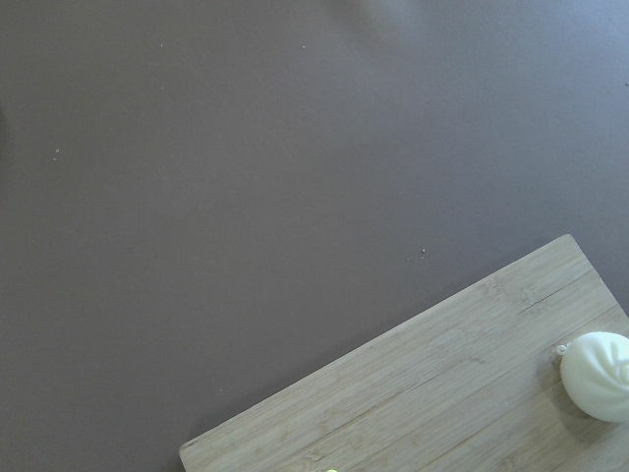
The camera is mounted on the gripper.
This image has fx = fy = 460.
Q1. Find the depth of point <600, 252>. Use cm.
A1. 38.1 cm.

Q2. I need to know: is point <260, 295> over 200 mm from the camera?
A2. Yes.

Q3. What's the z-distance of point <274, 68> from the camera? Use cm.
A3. 40.4 cm.

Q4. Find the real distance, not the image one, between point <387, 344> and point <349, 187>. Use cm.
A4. 13.0 cm.

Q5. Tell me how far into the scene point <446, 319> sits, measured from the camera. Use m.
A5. 0.334 m.

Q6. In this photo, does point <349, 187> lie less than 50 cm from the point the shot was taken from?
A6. Yes.

